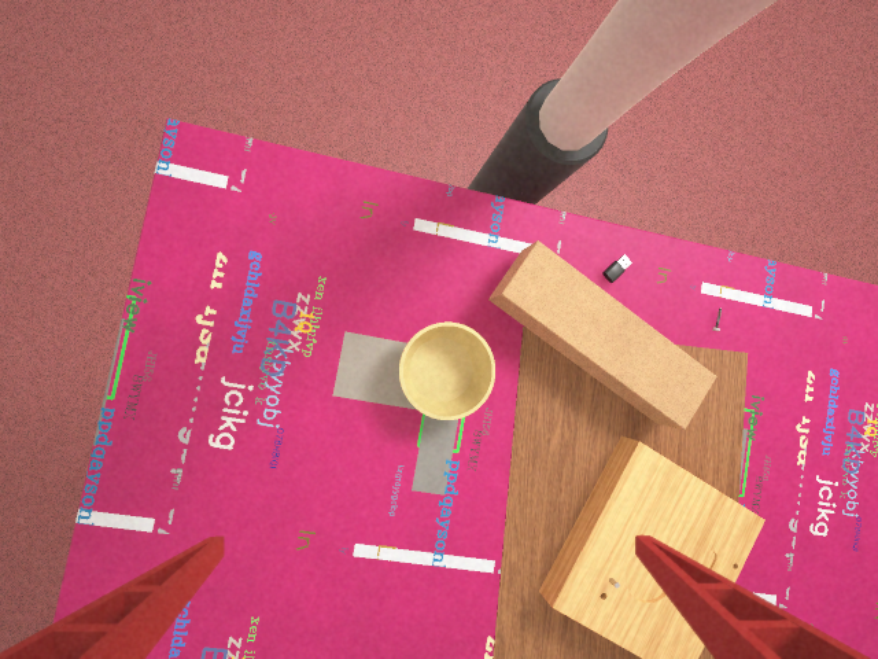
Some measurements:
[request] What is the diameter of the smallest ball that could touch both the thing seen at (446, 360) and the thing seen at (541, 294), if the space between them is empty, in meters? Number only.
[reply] 0.04
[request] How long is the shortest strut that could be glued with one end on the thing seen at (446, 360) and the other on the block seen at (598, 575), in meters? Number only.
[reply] 0.15
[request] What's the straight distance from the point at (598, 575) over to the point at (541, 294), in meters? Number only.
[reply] 0.27
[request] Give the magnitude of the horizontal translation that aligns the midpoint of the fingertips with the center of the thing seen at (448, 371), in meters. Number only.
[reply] 0.07
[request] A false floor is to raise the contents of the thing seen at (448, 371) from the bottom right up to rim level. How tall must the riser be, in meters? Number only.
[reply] 0.04
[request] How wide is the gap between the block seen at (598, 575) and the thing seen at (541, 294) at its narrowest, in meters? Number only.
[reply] 0.03
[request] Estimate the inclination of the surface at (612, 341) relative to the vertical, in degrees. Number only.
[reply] 90
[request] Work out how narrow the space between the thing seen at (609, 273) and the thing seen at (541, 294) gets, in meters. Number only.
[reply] 0.03
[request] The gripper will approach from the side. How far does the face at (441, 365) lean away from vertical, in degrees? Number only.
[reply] 90
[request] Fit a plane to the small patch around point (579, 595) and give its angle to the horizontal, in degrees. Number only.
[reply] 0
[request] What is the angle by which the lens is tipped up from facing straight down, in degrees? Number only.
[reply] 10
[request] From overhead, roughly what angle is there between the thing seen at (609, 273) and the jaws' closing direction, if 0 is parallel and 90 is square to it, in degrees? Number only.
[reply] 42
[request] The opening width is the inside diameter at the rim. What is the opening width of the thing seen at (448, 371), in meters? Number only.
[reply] 0.08
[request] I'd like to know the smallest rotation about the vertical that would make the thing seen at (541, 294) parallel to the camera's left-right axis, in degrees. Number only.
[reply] 35
